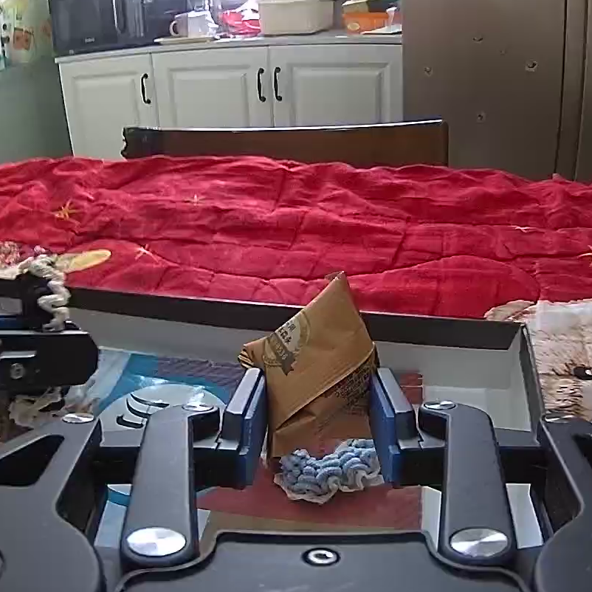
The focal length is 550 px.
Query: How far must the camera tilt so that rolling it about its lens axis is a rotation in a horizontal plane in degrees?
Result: around 59°
